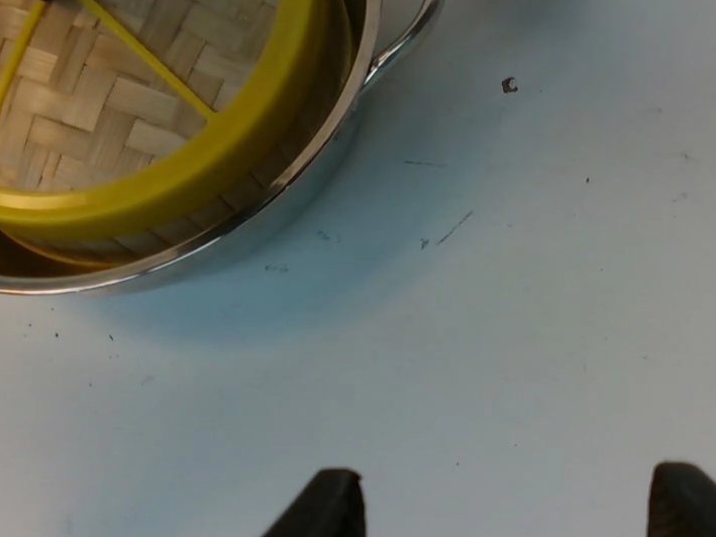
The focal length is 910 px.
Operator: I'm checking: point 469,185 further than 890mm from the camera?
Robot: No.
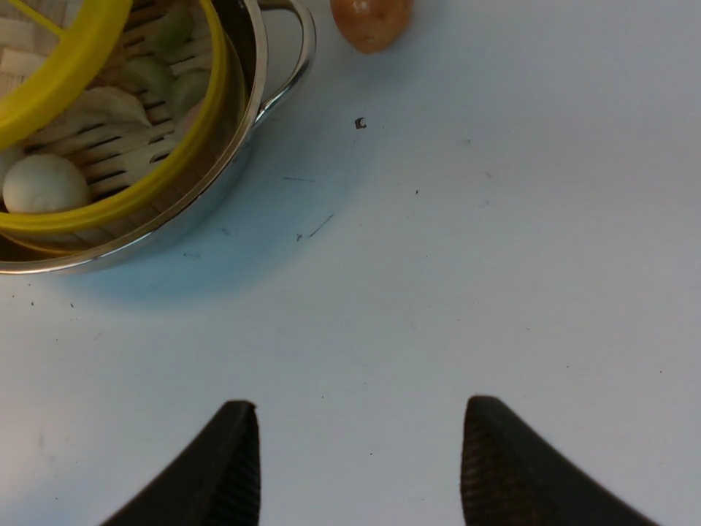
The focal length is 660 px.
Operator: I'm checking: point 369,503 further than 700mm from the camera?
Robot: No.
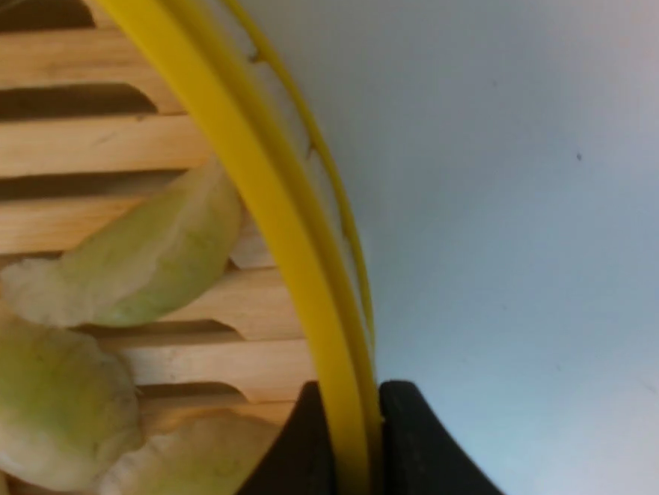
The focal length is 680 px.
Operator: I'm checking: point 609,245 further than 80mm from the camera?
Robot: Yes.
